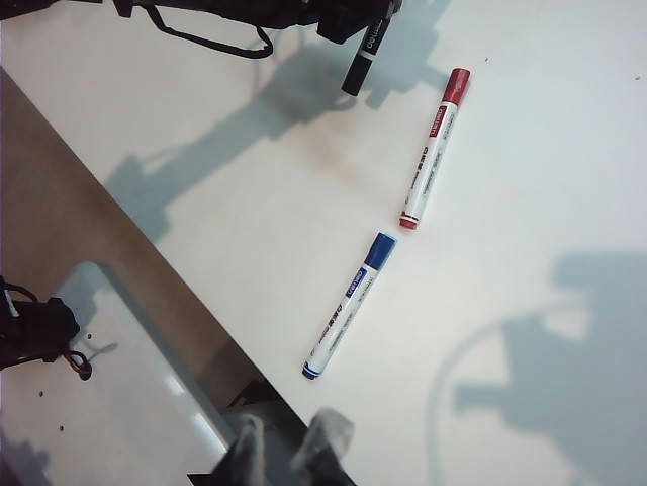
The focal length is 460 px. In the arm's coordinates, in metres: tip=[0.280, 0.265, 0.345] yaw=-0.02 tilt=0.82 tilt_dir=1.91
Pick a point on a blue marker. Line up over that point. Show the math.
Blue marker: at (349, 306)
Going straight down, the gripper lands at: (451, 360)
Error right in the picture ≈ -0.085 m
Error up in the picture ≈ 0.043 m
Picture right, in the arm's axes = (cos(yaw), sin(yaw)) = (cos(-0.02), sin(-0.02)) = (1.000, -0.020)
Picture up, in the arm's axes = (-sin(yaw), cos(yaw)) = (0.020, 1.000)
Move = error right · picture right + error up · picture up = -0.085 · (1.000, -0.020) + 0.043 · (0.020, 1.000) = (-0.084, 0.045) m
Target = tip + move = (0.280, 0.265) + (-0.084, 0.045) = (0.196, 0.310) m
Distance to move = √((-0.084)² + 0.045²) = 0.095 m
Already lined up (within 0.02 m)? 0.095 ≥ 0.02, so no
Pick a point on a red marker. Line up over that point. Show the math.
Red marker: at (434, 151)
Going straight down, the gripper lands at: (451, 360)
Error right in the picture ≈ -0.007 m
Error up in the picture ≈ 0.175 m
Picture right, in the arm's axes = (cos(yaw), sin(yaw)) = (cos(-0.02), sin(-0.02)) = (1.000, -0.020)
Picture up, in the arm's axes = (-sin(yaw), cos(yaw)) = (0.020, 1.000)
Move = error right · picture right + error up · picture up = -0.007 · (1.000, -0.020) + 0.175 · (0.020, 1.000) = (-0.004, 0.175) m
Target = tip + move = (0.280, 0.265) + (-0.004, 0.175) = (0.276, 0.440) m
Distance to move = √((-0.004)² + 0.175²) = 0.175 m
Already lined up (within 0.02 m)? 0.175 ≥ 0.02, so no
